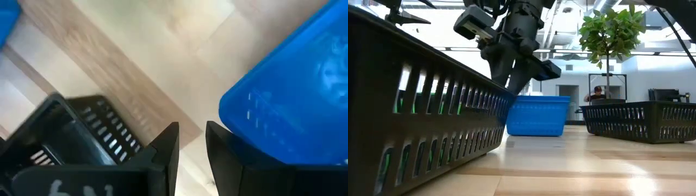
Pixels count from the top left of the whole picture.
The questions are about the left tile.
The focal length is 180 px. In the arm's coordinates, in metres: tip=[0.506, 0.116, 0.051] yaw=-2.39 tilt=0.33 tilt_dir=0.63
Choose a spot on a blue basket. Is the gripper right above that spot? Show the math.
Blue basket: at (296, 103)
Going straight down, the gripper lands at: (205, 103)
Offset right in the image ≈ 0.068 m
Offset up in the image ≈ 0.007 m
Image right, in the arm's axes = (cos(yaw), sin(yaw)) = (cos(-2.39), sin(-2.39)) = (-0.731, -0.683)
Image up, in the arm's axes = (-sin(yaw), cos(yaw)) = (0.683, -0.731)
Move = offset right * image right + offset up * image up = 0.068 * (-0.731, -0.683) + 0.007 * (0.683, -0.731) = (-0.045, -0.052) m
Target = tip + move = (0.506, 0.116) + (-0.045, -0.052) = (0.461, 0.064) m
Length of the move = sqrt((-0.045)^2 + (-0.052)^2) = 0.069 m
Lined up (within 0.02 m)? 0.069 >= 0.02, so no
